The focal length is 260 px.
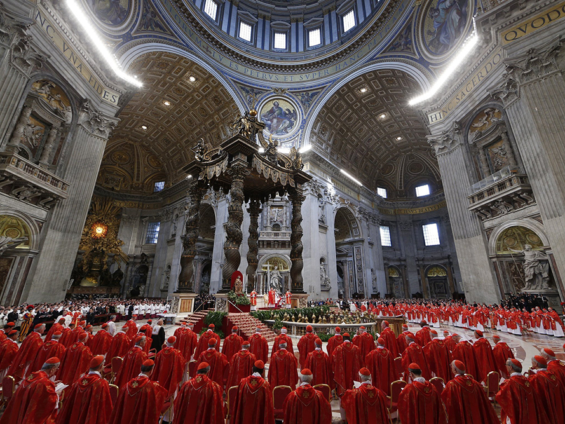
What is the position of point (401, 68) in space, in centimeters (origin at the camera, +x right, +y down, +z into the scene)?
(775, -931, 1652)

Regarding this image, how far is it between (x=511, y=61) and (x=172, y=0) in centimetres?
1859

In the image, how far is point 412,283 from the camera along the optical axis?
24.5 metres

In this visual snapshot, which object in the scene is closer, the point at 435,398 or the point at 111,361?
the point at 435,398

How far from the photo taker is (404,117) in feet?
69.2

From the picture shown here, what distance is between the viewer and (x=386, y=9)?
16874 millimetres

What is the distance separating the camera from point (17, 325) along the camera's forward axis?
7634mm

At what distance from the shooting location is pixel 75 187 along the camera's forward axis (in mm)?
11649

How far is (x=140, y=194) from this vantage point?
25.9 m

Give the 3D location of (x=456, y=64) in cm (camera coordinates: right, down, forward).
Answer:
(877, -740, 1266)

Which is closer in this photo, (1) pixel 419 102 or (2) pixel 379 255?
(1) pixel 419 102

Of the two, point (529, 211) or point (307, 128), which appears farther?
point (307, 128)

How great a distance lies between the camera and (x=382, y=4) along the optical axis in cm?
1708

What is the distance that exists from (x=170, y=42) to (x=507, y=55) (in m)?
17.9

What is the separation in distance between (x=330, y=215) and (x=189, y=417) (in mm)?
18322

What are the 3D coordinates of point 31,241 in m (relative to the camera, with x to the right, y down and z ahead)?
(-9.30, 1.09, 10.08)

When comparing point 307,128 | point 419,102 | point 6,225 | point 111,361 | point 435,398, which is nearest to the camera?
point 435,398

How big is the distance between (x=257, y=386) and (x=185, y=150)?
23111 mm

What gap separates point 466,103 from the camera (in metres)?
12.4

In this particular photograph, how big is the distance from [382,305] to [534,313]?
714cm

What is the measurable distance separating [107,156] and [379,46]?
24457 mm

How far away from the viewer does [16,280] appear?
9.60 metres

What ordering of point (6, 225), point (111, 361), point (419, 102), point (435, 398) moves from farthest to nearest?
point (419, 102)
point (6, 225)
point (111, 361)
point (435, 398)
